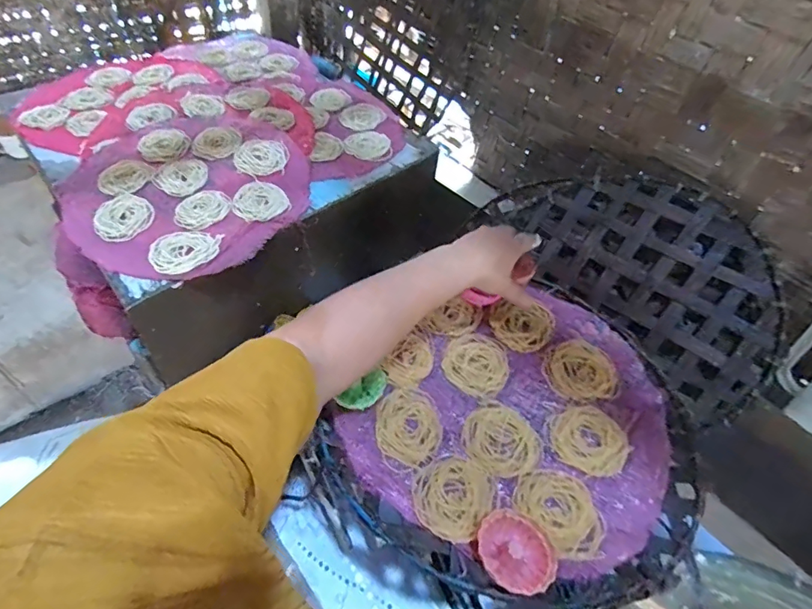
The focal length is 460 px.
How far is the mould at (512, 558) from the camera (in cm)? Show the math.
Endpoints: (515, 512), (516, 595)
Real size ≈ 7.0 cm
Size in the image = √((516 - 515)² + (595 - 512)²) = 83 px
Depth = focal length · real size / size in the image = 460 · 7.0 / 83 = 38.8 cm
